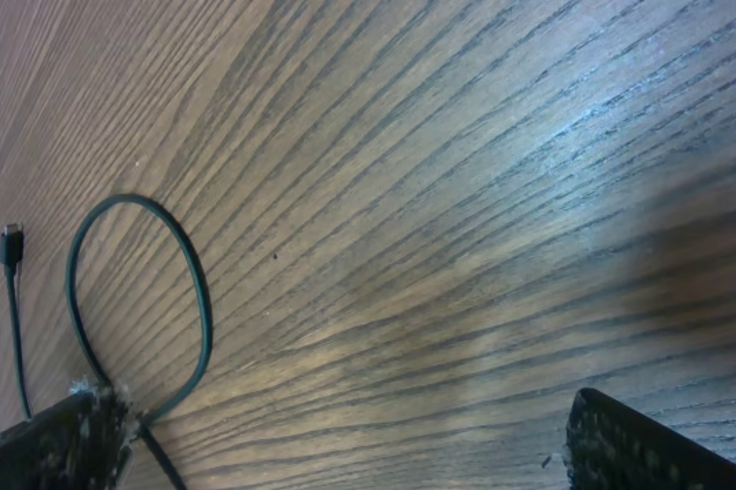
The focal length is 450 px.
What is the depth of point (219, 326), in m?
0.21
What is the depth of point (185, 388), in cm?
23.0
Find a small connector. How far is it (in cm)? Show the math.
Position in the image: (14, 236)
Edge pixels: (11, 225), (11, 269)
Size in pixels = 269 − 225 = 44 px
Real size ≈ 3.2 cm
Depth = focal length × real size / size in pixels = 450 × 3.2 / 44 = 32.7 cm
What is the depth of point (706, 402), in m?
0.11
